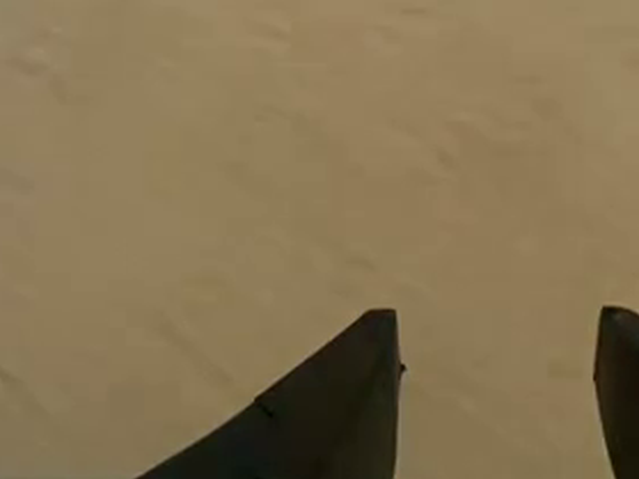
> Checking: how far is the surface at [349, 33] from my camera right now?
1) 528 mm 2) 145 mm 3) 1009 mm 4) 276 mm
2)
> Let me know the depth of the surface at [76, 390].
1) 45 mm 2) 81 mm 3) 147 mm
3)
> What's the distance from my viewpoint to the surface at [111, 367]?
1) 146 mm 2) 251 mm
1)
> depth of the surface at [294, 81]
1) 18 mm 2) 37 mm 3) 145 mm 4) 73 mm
3)
